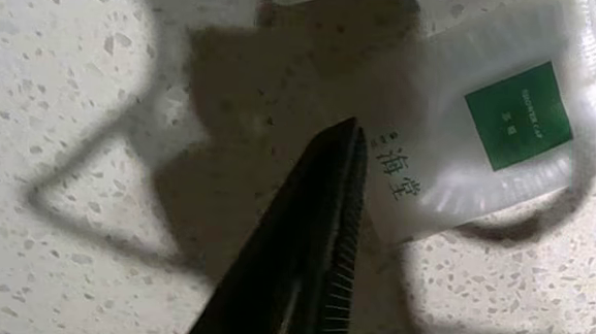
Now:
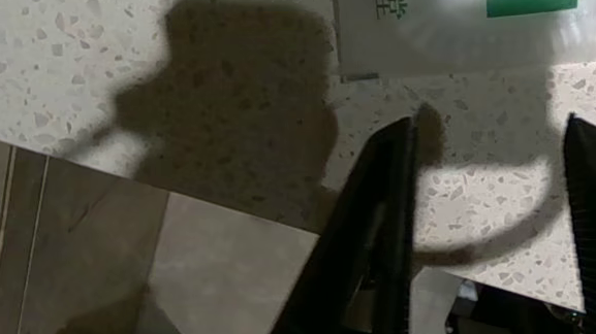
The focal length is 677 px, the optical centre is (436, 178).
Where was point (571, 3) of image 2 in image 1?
[568, 136]
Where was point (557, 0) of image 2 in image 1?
[553, 139]
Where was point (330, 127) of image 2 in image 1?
[387, 282]
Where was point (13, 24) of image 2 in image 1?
[110, 271]
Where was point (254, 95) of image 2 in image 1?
hidden
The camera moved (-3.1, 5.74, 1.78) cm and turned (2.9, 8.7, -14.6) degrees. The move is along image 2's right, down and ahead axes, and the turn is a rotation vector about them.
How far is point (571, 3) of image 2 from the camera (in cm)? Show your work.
In image 1: (568, 136)
Lens distortion: small
Corrected for the turn = (568, 136) rotated by (-2.9, -8.7, 14.6) degrees = (466, 192)
Shift in y = 192 - 3 = 189 px
Pixels from centre = 192 - 178 = 14 px
Depth = (focal length · move down - pixels from centre · move ahead) / shift = (677 · 5.74 - 14 · 1.78) / 189 = (3885.98 - 24.92) / 189 = 3861.06 / 189 = 20.4 cm
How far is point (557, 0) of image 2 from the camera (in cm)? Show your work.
In image 1: (553, 139)
Lens distortion: small
Corrected for the turn = (553, 139) rotated by (-2.9, -8.7, 14.6) degrees = (452, 191)
Shift in y = 191 - 0 = 191 px
Pixels from centre = 191 - 178 = 13 px
Depth = (focal length · move down - pixels from centre · move ahead) / shift = (677 · 5.74 - 13 · 1.78) / 191 = (3885.98 - 23.14) / 191 = 3862.84 / 191 = 20.2 cm
